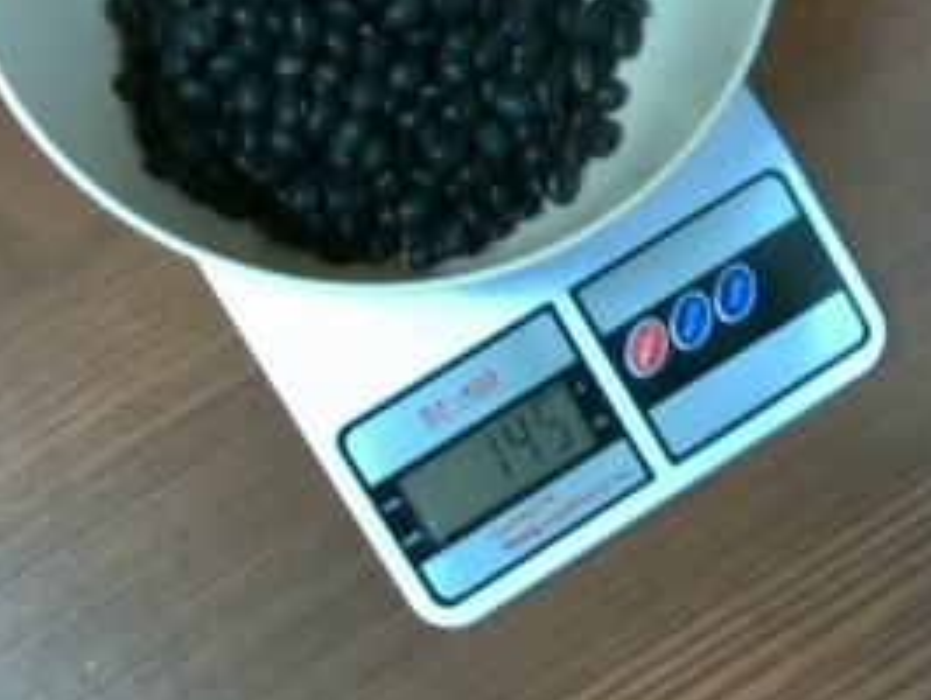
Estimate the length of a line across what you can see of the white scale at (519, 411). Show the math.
Physical size ≈ 15.1 cm
Edge pixels: (323, 458), (797, 167)
Apparent size = √((797 − 323)² + (458 − 167)²) = 556 px
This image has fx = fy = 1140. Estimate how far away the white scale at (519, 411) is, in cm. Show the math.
Depth = focal length × physical size ÷ apparent size = 1140 × 15.1 ÷ 556 = 31.0 cm
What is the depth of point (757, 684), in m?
0.324
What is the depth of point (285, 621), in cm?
31.5
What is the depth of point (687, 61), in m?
0.262
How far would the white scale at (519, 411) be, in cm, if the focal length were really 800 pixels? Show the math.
Depth = focal length × physical size ÷ apparent size = 800 × 15.1 ÷ 556 = 21.7 cm
